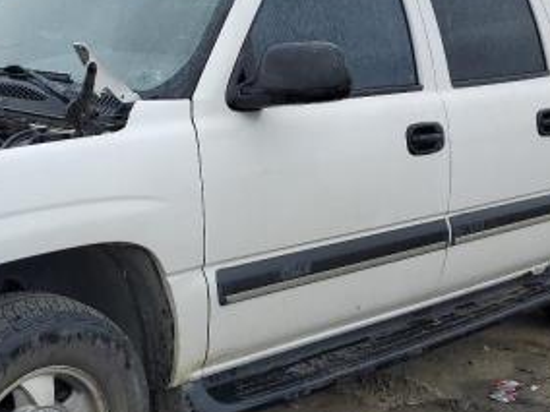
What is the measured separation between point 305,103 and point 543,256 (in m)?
1.94

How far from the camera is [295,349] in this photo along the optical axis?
12.0 ft

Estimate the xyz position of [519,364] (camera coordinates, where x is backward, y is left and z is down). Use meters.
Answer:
(-5.01, -1.18, 0.77)

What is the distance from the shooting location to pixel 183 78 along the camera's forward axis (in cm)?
318

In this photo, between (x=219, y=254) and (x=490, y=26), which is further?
(x=490, y=26)

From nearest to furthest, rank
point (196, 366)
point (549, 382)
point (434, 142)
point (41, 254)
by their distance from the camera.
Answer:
1. point (41, 254)
2. point (196, 366)
3. point (434, 142)
4. point (549, 382)

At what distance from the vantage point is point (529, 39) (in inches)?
182

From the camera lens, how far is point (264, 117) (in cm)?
328

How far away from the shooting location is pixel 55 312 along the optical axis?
2.81 metres

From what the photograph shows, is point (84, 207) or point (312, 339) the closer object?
point (84, 207)

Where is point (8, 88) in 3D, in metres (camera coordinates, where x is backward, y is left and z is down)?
(-3.42, 0.93, -0.42)

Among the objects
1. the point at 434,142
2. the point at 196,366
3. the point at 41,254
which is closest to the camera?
the point at 41,254

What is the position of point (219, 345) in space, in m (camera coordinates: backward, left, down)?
(-3.30, 0.18, 0.46)

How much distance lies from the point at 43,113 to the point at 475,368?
2.66m

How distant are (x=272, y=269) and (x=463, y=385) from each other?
66.6 inches

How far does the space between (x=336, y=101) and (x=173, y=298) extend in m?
0.94

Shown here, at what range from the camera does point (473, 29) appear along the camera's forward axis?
4.29m

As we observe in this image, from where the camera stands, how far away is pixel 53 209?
2749 mm

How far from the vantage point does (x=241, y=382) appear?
343 centimetres

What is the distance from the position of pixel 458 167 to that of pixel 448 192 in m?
0.11

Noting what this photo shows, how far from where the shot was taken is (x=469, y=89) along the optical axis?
4.15 meters

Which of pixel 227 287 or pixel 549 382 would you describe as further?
pixel 549 382

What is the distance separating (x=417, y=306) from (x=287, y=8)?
4.54 ft
